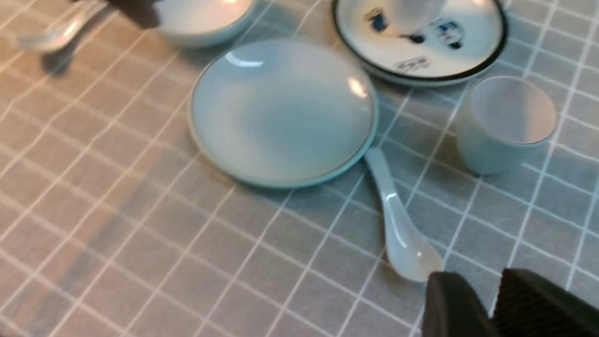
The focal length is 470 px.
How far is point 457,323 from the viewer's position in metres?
0.087

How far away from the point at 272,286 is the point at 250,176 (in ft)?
0.329

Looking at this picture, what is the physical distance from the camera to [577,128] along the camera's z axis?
1.568 ft

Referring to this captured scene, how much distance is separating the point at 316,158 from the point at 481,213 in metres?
0.160

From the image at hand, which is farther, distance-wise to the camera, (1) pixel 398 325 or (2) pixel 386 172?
(2) pixel 386 172

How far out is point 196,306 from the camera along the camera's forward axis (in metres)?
0.385

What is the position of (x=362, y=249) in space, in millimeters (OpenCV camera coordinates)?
(55, 71, 411)

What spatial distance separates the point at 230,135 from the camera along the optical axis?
457 mm

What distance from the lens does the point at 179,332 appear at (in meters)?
0.374

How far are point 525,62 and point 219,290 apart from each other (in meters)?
0.405

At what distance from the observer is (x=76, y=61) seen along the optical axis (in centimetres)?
51.5

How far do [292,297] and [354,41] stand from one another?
0.923 feet

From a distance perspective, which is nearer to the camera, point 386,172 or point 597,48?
point 386,172

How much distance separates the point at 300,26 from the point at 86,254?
0.327 m

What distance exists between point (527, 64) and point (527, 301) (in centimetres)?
48.4

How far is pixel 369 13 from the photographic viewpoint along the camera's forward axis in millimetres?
549

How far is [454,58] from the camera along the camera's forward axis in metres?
0.515

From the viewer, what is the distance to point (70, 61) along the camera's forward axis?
1.689 ft

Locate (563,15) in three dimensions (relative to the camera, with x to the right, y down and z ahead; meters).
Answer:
(0.310, -0.180, 0.558)

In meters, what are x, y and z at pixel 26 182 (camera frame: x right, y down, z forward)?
(-0.250, 0.013, 0.442)
